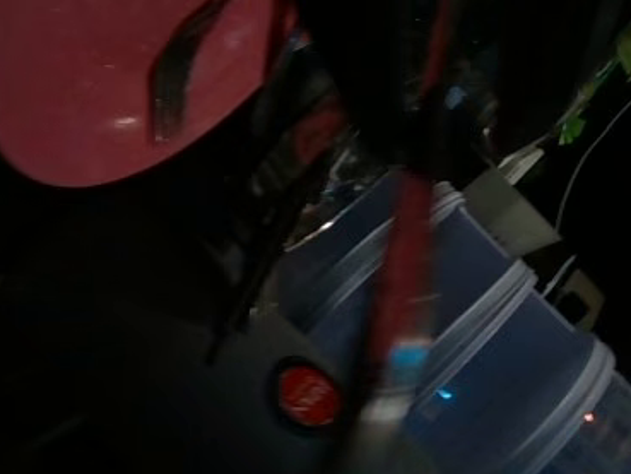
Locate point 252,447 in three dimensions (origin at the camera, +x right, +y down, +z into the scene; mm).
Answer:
(-32, 106, 346)

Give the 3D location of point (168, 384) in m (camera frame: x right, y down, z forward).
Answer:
(-0.073, 0.074, 0.349)

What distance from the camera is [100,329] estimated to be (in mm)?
357

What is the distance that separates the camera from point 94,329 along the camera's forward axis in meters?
0.358

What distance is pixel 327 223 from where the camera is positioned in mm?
509

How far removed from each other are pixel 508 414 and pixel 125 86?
41.1cm

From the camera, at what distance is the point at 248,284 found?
324 mm

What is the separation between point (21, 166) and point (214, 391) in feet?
0.594

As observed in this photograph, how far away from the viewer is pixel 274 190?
38.2 centimetres

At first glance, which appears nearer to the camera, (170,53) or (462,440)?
(170,53)

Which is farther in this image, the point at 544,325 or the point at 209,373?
the point at 544,325

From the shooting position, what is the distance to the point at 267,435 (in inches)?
13.74

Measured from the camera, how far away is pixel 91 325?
0.358m

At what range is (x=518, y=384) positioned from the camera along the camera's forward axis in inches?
21.29

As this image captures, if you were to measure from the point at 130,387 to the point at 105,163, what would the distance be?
146mm

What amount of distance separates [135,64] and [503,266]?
1.383ft

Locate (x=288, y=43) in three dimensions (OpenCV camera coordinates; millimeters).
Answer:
(-13, -89, 321)

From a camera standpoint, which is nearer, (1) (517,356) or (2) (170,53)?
(2) (170,53)

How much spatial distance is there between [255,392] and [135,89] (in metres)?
0.173

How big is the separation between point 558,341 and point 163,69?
0.427m

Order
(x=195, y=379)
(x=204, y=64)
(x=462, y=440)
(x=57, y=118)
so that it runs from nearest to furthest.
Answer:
(x=57, y=118) → (x=204, y=64) → (x=195, y=379) → (x=462, y=440)

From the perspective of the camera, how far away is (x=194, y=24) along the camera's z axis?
25.5cm

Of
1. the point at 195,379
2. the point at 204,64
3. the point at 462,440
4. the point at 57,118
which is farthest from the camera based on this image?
the point at 462,440
